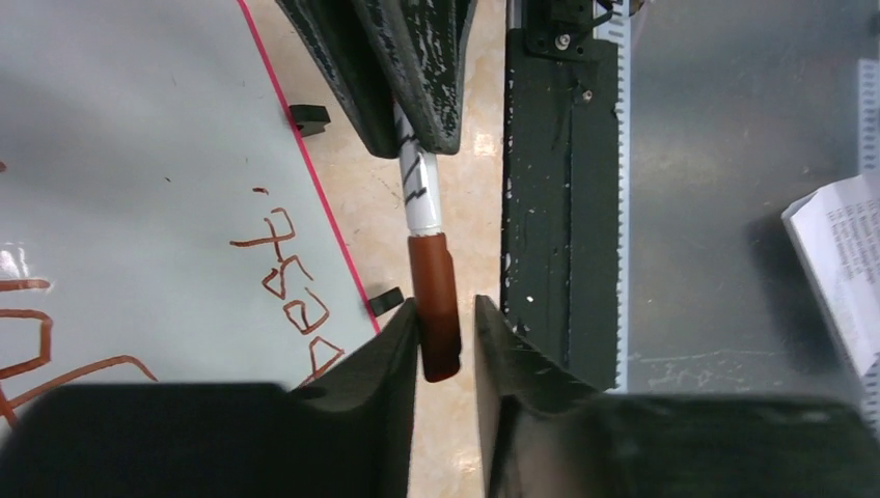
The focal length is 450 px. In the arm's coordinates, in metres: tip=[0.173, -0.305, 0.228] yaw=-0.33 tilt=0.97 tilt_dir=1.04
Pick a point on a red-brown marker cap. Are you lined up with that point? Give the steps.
Red-brown marker cap: at (429, 254)
Spot straight below the gripper: (447, 307)
Gap right in the picture ≈ -0.012 m
Gap up in the picture ≈ 0.016 m
Picture right, in the arm's axes = (cos(yaw), sin(yaw)) = (cos(-0.33), sin(-0.33)) = (0.946, -0.324)
Picture up, in the arm's axes = (-sin(yaw), cos(yaw)) = (0.324, 0.946)
Move = gap right × picture right + gap up × picture up = -0.012 × (0.946, -0.324) + 0.016 × (0.324, 0.946) = (-0.006, 0.019) m
Goal = tip + move = (0.173, -0.305) + (-0.006, 0.019) = (0.167, -0.286) m
Length of the move = √((-0.006)² + 0.019²) = 0.01992 m
Lined up (within 0.02 m)? 0.01992 < 0.02, so yes
